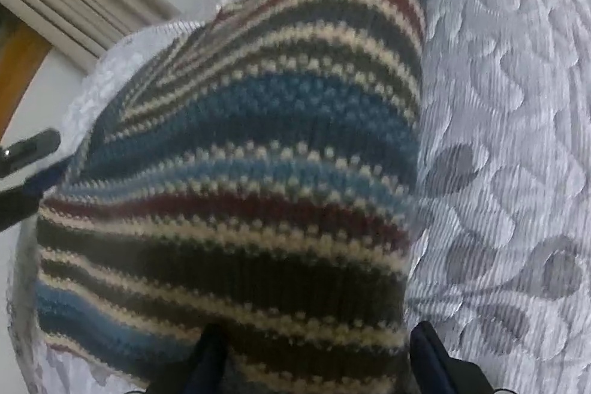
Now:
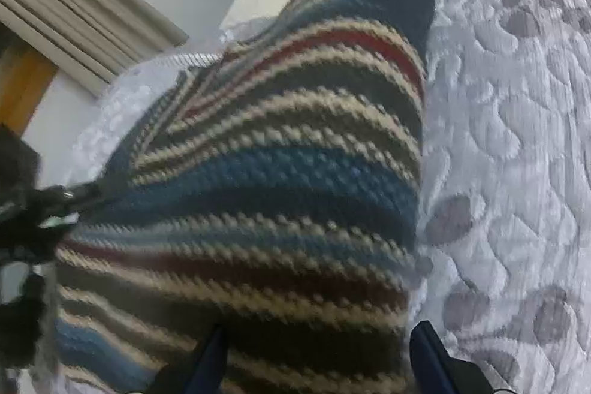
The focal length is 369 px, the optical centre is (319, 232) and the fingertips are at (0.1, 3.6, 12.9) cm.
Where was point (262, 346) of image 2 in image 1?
[249, 287]
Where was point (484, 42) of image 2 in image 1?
[485, 0]
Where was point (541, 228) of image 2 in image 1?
[548, 177]
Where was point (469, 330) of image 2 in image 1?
[474, 283]
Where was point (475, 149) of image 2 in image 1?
[477, 100]
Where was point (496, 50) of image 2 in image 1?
[498, 8]
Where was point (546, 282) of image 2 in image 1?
[555, 232]
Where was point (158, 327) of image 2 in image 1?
[138, 278]
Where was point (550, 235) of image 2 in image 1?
[557, 185]
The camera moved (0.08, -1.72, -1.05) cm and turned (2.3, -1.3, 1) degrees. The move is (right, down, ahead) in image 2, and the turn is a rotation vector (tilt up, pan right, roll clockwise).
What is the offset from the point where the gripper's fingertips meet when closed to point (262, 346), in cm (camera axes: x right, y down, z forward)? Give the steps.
Same point in image 1: (249, 287)
Lens distortion: too large to triangulate
Estimated depth ≈ 12.6 cm
Right of the camera = (x − centre x) × depth / focal length = (262 − 319) × 12.6 / 369 = -1.9 cm
Down from the camera = (y − centre y) × depth / focal length = (346 − 232) × 12.6 / 369 = 3.9 cm
Offset = (right, down, depth) − fingertips = (-1.9, 3.9, 12.6) − (0.1, 3.6, 12.9) = (-2.0, 0.3, -0.3) cm
Between the fingers? maybe
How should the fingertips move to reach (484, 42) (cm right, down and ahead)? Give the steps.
Same point in image 1: (485, 0)
Lens distortion: too large to triangulate
Estimated depth ≈ 18.0 cm
Right of the camera ≈ 9.7 cm
Down from the camera ≈ -11.2 cm
Offset = (right, down, depth) − fingertips = (9.7, -11.2, 18.0) − (0.1, 3.6, 12.9) = (9.6, -14.8, 5.1) cm
Between the fingers? no
